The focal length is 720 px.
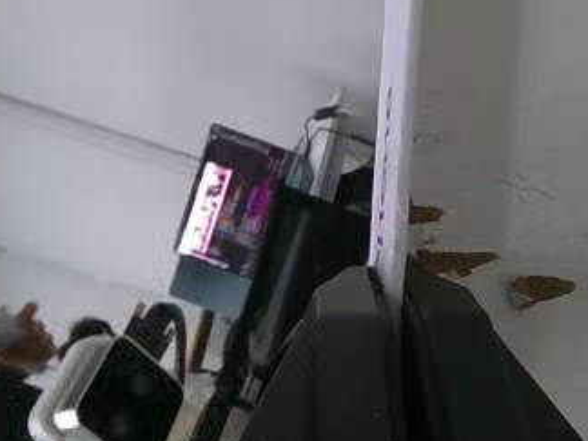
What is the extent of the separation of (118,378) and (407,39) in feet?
0.698

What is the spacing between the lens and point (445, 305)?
0.079 meters

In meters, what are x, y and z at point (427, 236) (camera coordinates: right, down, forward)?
(0.021, 0.003, 0.114)

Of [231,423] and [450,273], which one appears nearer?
[450,273]

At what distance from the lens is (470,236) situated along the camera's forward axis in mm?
114

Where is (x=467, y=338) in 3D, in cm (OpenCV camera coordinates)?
(1.8, 1.2, 7.4)

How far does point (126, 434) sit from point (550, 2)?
0.211m

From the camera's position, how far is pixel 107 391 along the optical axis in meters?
0.259

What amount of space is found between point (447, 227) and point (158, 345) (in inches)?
7.78

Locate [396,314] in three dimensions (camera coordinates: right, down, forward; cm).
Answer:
(1.2, 1.1, 8.6)

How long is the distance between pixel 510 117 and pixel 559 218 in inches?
0.72

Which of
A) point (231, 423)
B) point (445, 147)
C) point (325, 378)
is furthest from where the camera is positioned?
point (231, 423)

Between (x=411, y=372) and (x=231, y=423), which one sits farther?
(x=231, y=423)

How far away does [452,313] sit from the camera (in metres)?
0.078

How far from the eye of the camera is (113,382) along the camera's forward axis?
261 millimetres

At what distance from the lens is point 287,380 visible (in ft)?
0.251

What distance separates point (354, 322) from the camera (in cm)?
8.0

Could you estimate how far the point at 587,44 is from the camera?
112 mm

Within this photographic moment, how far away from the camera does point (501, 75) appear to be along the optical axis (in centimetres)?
11.1

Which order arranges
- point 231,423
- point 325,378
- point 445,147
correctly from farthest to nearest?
point 231,423
point 445,147
point 325,378
